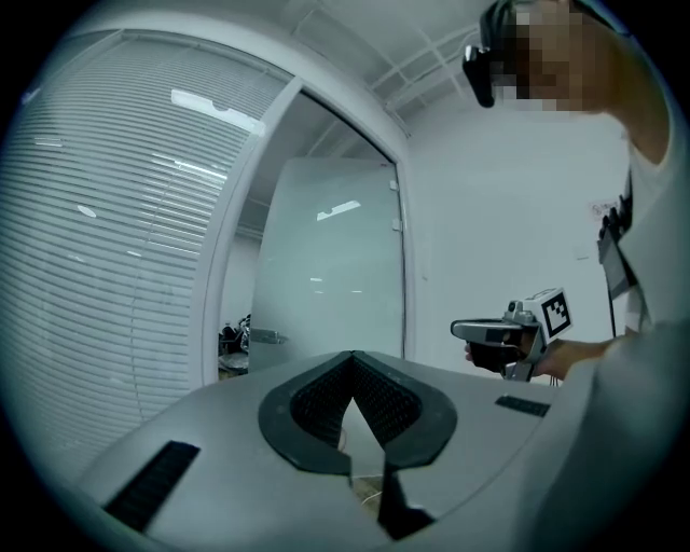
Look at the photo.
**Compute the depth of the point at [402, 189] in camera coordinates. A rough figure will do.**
around 106 cm

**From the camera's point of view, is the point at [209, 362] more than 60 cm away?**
no

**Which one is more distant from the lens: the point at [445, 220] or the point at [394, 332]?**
the point at [445, 220]

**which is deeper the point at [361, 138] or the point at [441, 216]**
the point at [441, 216]

